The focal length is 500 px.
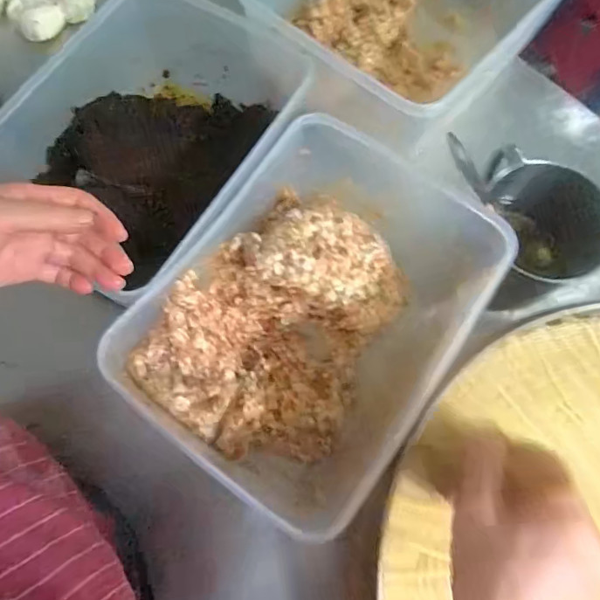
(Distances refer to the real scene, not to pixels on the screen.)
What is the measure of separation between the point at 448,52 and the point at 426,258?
29.8cm

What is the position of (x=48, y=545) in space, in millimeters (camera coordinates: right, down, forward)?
(-120, 116, 231)

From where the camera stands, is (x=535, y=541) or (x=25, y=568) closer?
(x=25, y=568)

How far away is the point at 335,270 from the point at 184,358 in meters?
0.161

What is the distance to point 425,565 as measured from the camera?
0.414 metres

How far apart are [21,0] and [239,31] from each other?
0.372 meters

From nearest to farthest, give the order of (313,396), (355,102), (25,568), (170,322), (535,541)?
(25,568), (535,541), (170,322), (313,396), (355,102)

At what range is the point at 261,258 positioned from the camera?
1.454ft

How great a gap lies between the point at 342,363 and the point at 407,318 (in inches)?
4.08

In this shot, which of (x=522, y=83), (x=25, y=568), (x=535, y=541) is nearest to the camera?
(x=25, y=568)

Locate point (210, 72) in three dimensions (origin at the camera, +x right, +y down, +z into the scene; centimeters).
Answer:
(-11.0, -28.0, 59.6)

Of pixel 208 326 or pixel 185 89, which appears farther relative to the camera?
pixel 185 89

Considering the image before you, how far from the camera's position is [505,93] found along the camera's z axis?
68.8 cm

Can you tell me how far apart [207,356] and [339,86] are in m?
0.369

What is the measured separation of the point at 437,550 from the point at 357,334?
20.7 centimetres

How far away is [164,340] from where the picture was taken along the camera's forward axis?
1.454 feet

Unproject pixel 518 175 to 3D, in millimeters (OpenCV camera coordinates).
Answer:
(217, -125, 515)

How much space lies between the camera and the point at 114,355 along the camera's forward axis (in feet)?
1.449

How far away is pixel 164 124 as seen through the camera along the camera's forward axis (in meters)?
0.578

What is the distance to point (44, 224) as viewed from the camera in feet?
1.062

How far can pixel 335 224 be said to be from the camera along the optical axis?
0.489 meters

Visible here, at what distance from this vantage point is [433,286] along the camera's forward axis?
0.572m

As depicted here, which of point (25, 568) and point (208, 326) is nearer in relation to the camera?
point (25, 568)
